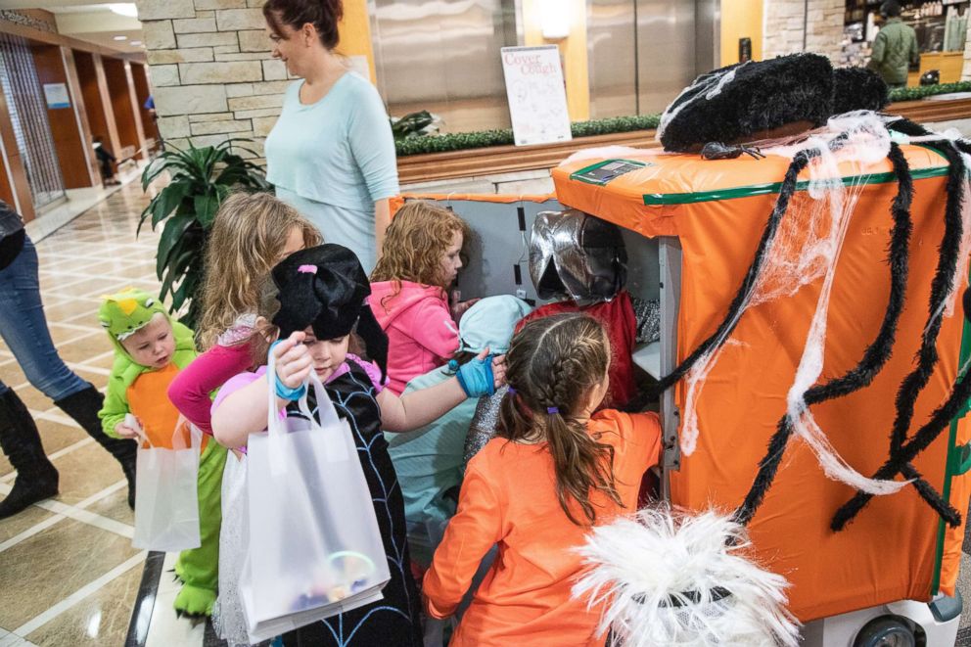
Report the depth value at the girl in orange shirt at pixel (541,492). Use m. 1.558
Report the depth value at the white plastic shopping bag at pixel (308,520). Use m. 1.327
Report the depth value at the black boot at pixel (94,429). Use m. 2.891
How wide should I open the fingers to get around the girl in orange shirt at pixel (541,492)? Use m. 0.278
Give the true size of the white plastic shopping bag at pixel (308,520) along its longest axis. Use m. 0.353
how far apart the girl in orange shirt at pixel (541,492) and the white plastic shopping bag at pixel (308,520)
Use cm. 41.0
